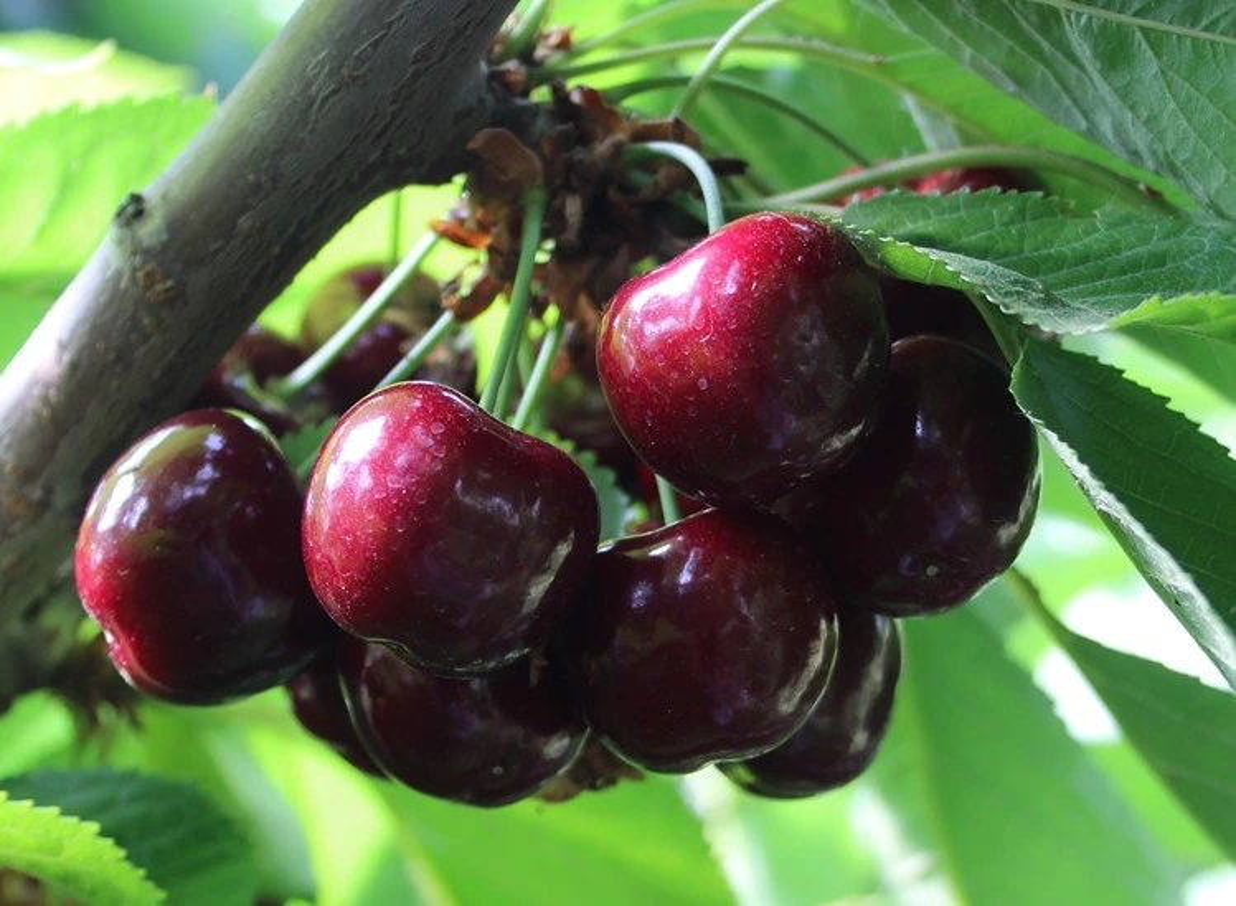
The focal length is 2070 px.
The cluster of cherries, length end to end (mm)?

85 mm

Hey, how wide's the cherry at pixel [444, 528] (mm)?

25 mm

